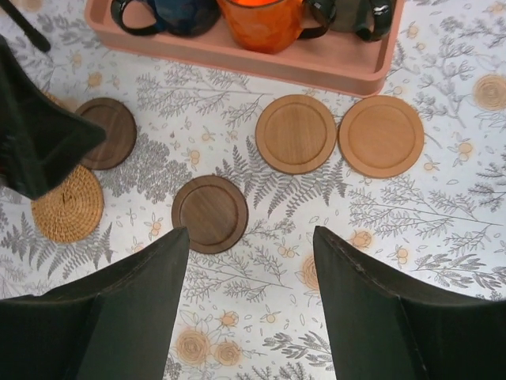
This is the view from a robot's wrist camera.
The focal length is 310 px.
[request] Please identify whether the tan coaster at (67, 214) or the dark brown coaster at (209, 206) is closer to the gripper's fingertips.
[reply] dark brown coaster
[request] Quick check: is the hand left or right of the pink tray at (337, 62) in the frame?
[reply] left
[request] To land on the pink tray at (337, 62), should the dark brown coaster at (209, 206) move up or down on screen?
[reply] up
